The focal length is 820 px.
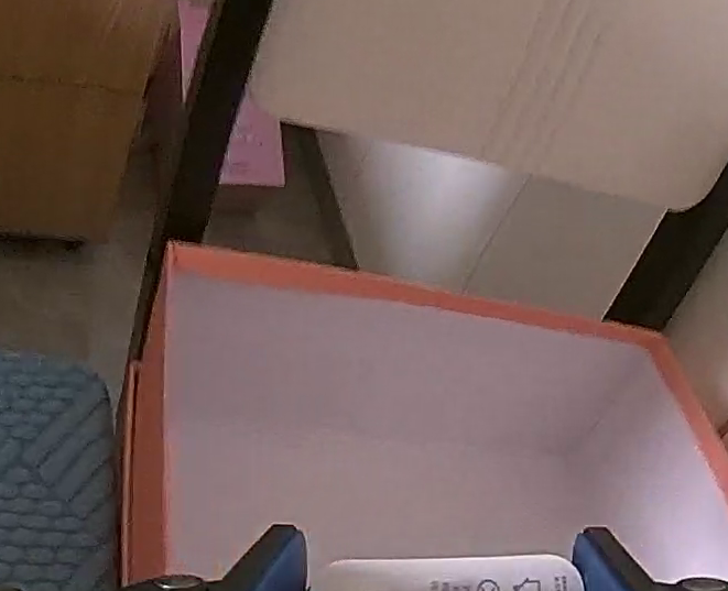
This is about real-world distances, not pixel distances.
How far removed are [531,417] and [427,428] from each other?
0.224 ft

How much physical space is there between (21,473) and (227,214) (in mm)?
892

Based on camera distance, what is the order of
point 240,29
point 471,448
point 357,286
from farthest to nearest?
point 471,448, point 357,286, point 240,29

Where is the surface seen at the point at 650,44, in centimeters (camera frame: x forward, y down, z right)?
(41.3, -13.8, 15.2)

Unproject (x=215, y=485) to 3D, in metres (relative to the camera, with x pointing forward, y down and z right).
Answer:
(0.437, 0.102, -0.082)

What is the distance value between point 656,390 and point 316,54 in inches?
11.17

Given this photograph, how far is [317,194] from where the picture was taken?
4.354ft

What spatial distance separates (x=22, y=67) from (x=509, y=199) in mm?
575

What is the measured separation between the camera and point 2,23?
835 millimetres

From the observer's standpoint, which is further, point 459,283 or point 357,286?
point 459,283

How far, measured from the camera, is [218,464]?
17.70 inches

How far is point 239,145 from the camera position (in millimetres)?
1201

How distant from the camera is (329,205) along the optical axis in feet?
4.294

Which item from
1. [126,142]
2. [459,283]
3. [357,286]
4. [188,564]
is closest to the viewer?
[188,564]

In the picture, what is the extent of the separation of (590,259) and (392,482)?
0.275 metres

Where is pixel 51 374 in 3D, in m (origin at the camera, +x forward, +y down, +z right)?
(0.447, 0.043, -0.179)

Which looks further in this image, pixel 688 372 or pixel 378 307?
pixel 688 372

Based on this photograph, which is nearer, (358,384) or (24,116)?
(358,384)

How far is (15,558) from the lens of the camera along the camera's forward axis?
0.360m

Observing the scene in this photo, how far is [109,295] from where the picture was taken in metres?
1.086

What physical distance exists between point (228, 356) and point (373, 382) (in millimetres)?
89

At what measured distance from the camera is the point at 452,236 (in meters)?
0.934

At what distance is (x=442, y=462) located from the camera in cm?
50.7
